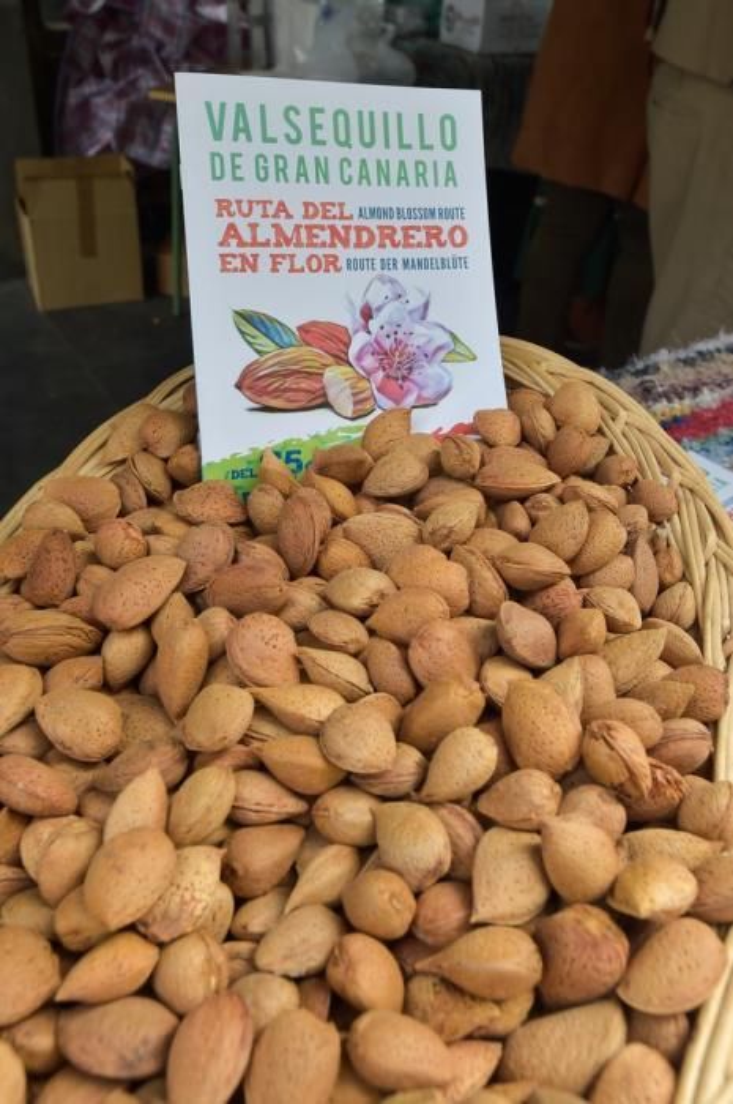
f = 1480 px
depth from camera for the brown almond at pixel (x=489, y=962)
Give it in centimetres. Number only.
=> 46.3
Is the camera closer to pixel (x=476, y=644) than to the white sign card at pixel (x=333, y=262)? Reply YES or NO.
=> YES
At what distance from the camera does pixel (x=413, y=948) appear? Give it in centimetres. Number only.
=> 48.5
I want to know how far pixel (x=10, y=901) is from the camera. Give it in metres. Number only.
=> 0.493
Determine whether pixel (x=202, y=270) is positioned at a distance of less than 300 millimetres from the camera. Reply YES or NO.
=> NO
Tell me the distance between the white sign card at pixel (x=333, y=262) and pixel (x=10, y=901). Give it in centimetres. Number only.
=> 31.4
